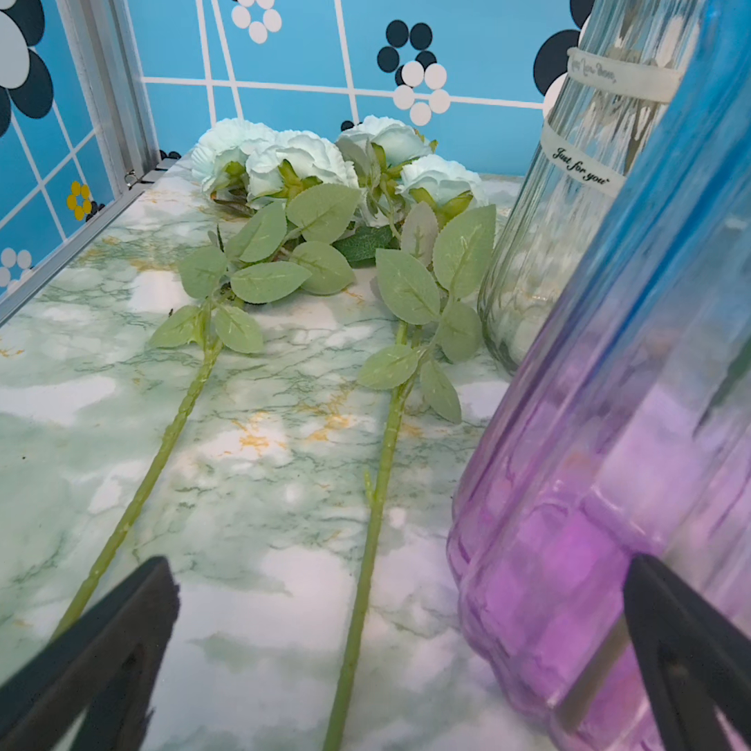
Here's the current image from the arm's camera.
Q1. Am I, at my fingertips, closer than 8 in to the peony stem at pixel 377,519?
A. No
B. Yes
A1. B. Yes

